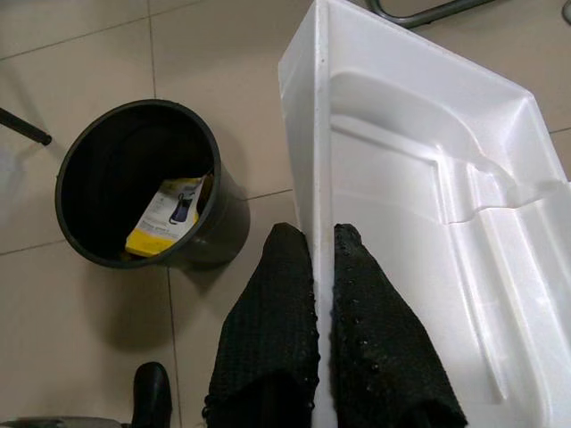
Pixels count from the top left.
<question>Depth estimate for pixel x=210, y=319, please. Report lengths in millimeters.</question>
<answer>~669 mm</answer>
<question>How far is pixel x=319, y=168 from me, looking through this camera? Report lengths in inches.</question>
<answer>~3.4 in</answer>
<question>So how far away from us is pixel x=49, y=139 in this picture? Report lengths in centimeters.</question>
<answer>~83.6 cm</answer>
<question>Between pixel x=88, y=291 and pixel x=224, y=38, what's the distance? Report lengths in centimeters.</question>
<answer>~63.6 cm</answer>
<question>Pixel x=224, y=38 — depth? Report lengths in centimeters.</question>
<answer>~84.5 cm</answer>
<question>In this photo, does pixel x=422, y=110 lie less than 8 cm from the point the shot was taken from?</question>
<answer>no</answer>
